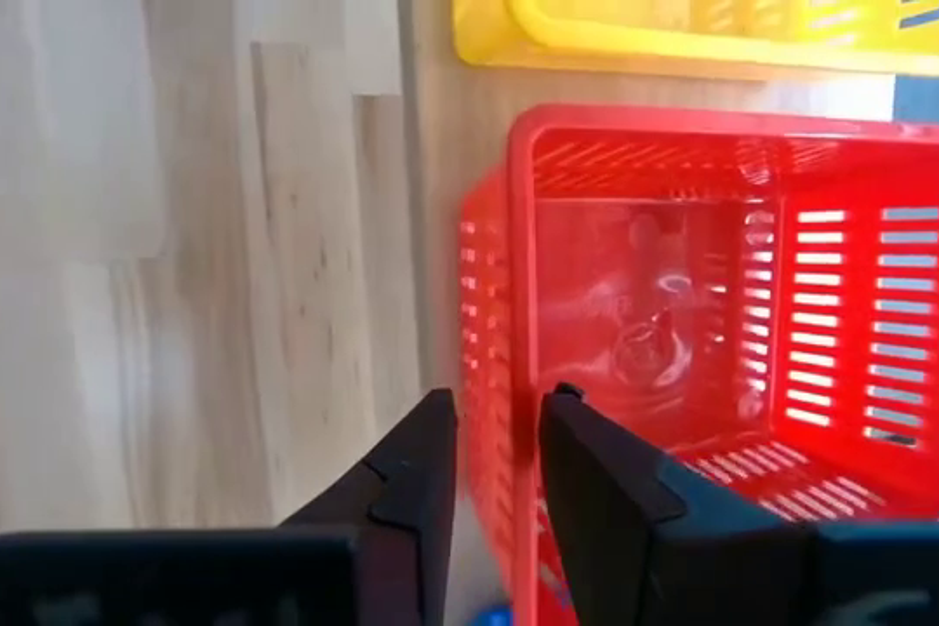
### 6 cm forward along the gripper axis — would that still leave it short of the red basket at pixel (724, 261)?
Yes.

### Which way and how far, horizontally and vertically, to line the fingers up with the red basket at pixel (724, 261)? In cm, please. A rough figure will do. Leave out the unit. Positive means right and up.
+9, +0

